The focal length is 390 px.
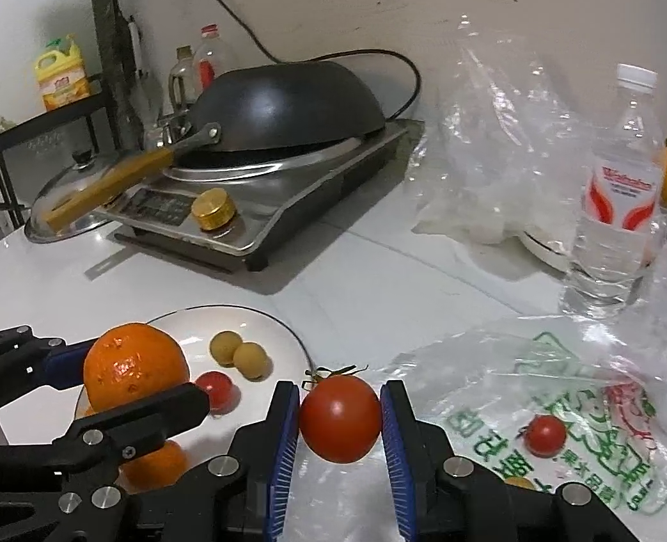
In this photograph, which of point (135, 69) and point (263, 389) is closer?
point (263, 389)

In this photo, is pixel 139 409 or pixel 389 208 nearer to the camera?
pixel 139 409

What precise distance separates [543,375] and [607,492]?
0.316 feet

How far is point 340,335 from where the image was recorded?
0.325 m

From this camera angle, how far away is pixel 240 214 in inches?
14.24

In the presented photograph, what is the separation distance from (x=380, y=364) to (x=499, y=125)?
8.37 inches

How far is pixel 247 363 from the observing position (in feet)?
0.884

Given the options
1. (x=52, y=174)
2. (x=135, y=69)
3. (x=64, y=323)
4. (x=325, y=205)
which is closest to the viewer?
(x=64, y=323)

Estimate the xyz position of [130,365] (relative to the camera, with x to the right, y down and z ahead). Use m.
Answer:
(-0.073, 0.033, 0.126)

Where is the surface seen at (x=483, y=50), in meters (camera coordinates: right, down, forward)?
(0.124, -0.186, 0.275)

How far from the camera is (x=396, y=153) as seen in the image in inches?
25.53

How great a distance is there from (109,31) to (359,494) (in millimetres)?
1211

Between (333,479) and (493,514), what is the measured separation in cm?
15.8

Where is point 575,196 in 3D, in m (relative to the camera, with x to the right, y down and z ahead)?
(0.228, -0.073, 0.317)

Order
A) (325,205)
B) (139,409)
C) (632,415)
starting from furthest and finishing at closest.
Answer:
(325,205) → (632,415) → (139,409)

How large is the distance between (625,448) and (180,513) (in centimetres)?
26.8

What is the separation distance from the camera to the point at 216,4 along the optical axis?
0.706 m

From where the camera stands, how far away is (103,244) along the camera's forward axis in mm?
511

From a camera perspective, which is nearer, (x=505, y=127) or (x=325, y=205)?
(x=505, y=127)

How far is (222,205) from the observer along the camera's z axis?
33.9 centimetres

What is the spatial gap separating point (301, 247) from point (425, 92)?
36.8 cm

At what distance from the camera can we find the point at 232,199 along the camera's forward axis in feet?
1.252

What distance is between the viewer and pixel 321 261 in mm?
421
